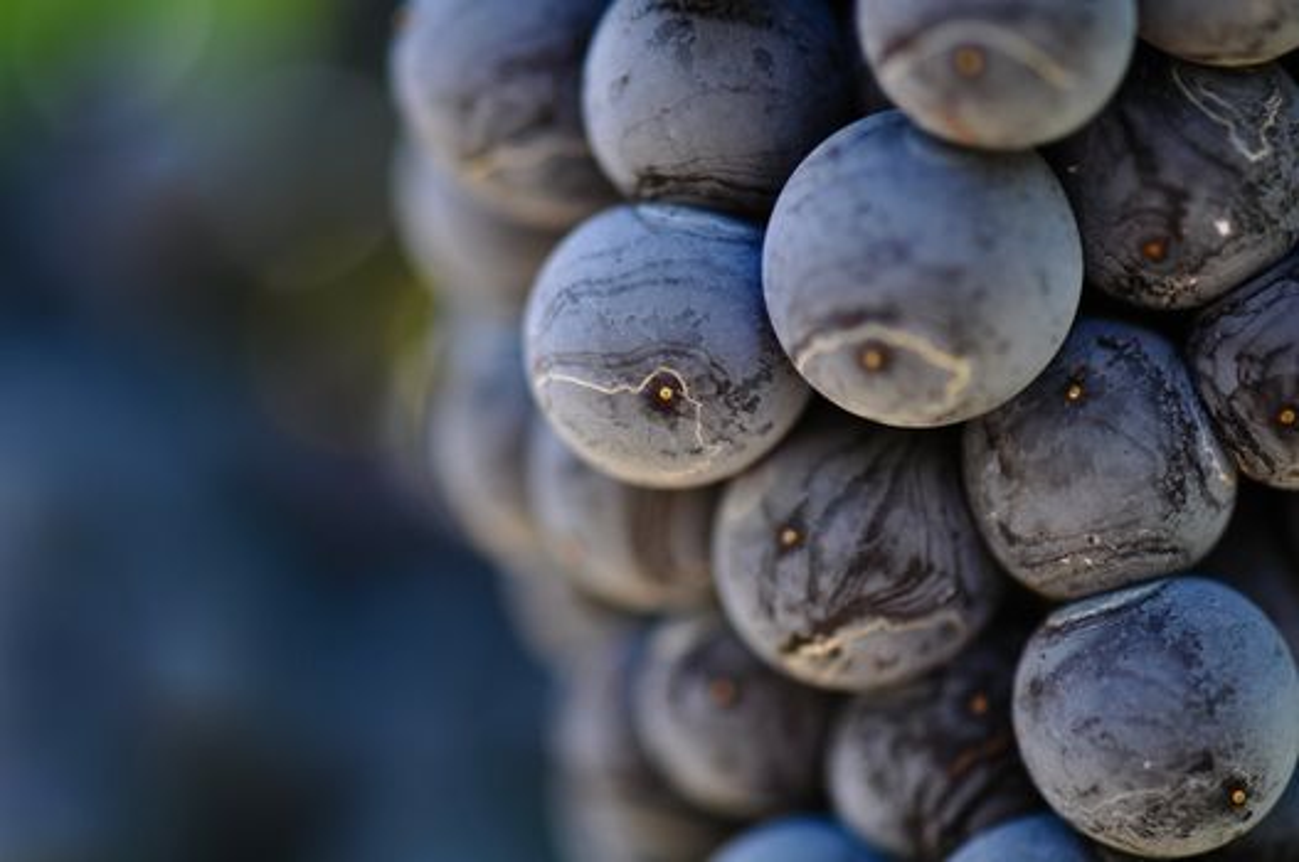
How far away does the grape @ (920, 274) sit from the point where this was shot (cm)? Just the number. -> 10
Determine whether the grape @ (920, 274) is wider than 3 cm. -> No.
